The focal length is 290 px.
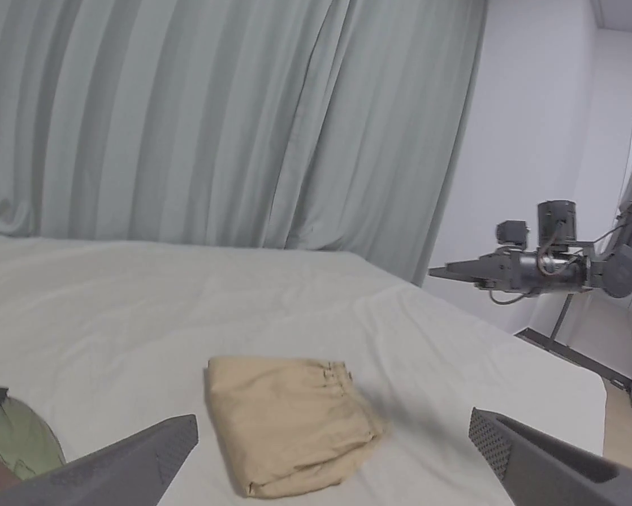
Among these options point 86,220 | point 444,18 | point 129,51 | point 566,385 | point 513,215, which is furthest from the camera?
point 513,215

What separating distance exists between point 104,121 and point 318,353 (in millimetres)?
1056

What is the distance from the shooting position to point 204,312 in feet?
2.23

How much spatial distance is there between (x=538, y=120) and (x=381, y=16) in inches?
54.92

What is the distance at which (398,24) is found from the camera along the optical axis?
1.41 meters

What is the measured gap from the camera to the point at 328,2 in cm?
116.8

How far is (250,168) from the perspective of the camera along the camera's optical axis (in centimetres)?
129.7

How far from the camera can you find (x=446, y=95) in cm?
181.7

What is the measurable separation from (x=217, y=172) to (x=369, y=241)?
107.9 centimetres

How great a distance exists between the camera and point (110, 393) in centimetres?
35.9

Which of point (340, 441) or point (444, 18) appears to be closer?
point (340, 441)

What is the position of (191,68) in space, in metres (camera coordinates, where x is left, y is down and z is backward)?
(0.481, -0.717, -0.991)

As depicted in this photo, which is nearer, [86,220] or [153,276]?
[153,276]

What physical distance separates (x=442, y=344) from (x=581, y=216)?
6.247 ft

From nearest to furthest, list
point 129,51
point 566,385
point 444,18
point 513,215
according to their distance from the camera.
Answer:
point 566,385, point 129,51, point 444,18, point 513,215

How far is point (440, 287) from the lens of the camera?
7.034 feet

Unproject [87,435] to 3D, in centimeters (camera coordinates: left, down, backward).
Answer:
(29.9, 22.9, -27.9)

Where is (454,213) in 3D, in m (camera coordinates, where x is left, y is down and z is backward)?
(-1.049, -0.308, -2.098)

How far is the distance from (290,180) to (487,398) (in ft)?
3.90

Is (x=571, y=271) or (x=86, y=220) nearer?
(x=571, y=271)

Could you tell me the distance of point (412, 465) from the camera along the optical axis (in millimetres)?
360

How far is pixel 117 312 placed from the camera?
0.57 metres

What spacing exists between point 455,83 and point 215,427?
7.748 feet
